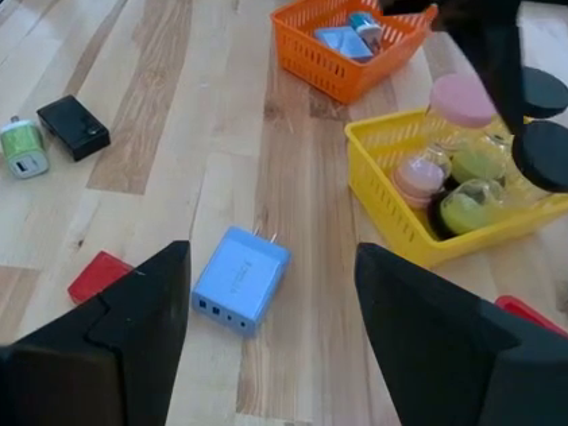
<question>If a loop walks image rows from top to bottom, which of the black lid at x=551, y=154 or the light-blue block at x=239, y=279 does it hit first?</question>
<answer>the black lid</answer>
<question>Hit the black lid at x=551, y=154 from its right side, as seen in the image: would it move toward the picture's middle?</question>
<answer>yes</answer>
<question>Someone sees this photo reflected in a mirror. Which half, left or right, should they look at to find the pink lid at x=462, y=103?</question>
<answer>left</answer>
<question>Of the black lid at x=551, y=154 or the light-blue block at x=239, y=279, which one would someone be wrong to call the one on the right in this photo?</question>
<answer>the light-blue block</answer>
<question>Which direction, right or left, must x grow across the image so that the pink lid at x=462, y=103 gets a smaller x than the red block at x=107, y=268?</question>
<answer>left</answer>
